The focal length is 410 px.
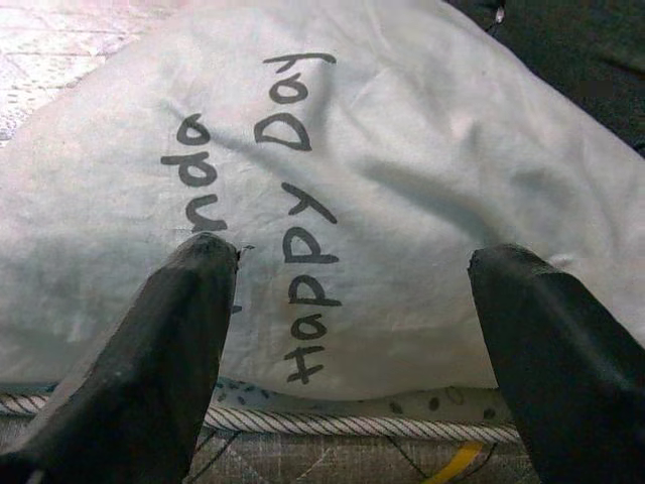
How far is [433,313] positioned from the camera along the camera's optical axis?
0.174 m

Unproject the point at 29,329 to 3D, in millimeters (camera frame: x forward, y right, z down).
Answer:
(175, -126, 39)

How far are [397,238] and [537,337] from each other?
0.309ft

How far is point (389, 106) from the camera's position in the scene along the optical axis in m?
0.175

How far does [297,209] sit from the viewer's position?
162 millimetres

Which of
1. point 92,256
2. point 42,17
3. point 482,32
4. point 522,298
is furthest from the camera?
point 42,17

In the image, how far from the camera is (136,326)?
6.3 centimetres

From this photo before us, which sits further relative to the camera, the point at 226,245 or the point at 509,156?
the point at 509,156

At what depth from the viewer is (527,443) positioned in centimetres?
7.7

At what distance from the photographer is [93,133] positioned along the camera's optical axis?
0.176 meters

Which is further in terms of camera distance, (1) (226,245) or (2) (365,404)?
(2) (365,404)

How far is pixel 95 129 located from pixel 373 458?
20.8cm

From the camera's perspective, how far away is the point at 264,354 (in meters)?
0.180

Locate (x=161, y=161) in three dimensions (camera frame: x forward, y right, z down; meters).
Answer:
(0.166, -0.066, -0.030)

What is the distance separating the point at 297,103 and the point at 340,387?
132 mm

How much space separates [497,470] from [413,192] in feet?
0.585

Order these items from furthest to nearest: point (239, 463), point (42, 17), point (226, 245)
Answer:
1. point (42, 17)
2. point (239, 463)
3. point (226, 245)

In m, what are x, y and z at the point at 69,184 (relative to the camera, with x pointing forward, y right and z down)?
(0.167, -0.104, -0.022)

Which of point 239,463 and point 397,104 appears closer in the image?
point 397,104

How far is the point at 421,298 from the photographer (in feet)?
0.562

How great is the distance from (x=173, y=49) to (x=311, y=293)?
0.143 metres

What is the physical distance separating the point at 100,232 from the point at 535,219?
17.3cm

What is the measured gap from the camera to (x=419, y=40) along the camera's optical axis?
21.9 centimetres
